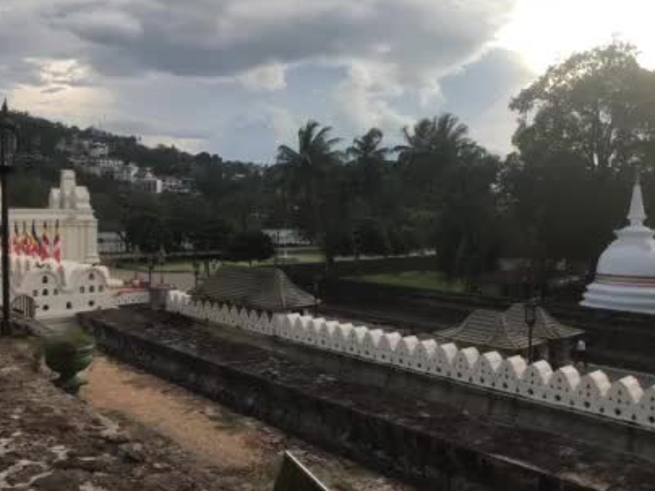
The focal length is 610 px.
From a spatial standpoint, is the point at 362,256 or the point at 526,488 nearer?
the point at 526,488

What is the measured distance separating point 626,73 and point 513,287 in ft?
34.7

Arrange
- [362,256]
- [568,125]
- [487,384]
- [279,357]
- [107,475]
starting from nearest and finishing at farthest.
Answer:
[107,475]
[487,384]
[279,357]
[568,125]
[362,256]

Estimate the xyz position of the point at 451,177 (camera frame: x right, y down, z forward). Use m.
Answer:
(6.70, -3.68, 33.16)

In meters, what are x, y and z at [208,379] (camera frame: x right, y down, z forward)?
(-2.25, 2.54, 11.63)

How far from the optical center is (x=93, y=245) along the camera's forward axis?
921 inches

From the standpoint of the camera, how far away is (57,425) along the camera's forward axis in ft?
14.1

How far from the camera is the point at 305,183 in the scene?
38413 millimetres

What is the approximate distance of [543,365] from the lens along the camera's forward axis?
31.2 ft

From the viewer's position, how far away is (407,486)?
7.98 m

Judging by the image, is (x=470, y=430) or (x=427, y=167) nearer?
(x=470, y=430)

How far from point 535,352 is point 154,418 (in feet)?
23.1

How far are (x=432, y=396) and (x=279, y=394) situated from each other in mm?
2732

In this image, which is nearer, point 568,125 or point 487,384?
point 487,384

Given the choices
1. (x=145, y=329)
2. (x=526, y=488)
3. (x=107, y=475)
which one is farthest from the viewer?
(x=145, y=329)

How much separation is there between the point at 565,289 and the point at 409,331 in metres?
11.7

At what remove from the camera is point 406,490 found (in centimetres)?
792

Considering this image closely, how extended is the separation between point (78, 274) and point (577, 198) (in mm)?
20271

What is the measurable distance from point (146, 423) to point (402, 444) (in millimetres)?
4357

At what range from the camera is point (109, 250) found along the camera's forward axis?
181 feet

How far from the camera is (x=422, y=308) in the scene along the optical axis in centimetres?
2237

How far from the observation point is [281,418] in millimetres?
10032

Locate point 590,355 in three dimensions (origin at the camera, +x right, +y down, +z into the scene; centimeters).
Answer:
(693, 290, 1623)
